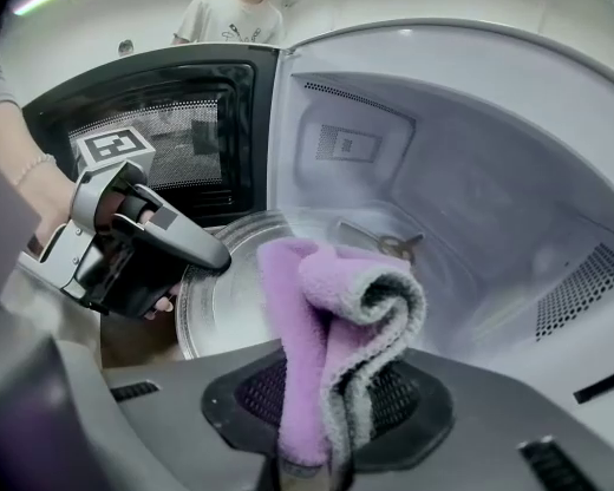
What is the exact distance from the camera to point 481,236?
0.215 meters

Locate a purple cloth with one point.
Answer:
(334, 307)

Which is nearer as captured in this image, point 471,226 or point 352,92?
point 352,92

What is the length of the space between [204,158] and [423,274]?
33.8cm

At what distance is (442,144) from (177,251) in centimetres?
39.9

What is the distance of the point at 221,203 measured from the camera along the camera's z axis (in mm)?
253

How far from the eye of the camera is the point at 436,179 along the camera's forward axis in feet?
0.903

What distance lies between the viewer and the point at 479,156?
18.1 cm

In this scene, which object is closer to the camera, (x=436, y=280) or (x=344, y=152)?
(x=436, y=280)

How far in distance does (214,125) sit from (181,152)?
56 mm

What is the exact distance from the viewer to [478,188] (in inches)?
7.99

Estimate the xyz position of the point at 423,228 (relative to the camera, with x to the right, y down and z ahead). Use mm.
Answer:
(228, -36, 306)

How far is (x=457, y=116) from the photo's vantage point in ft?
0.544

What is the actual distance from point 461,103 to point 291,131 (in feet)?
0.736

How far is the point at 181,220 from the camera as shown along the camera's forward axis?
137 millimetres

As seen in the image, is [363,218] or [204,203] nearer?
[204,203]

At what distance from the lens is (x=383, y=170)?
13.16 inches

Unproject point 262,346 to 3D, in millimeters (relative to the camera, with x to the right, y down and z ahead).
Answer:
(-24, 52, 85)
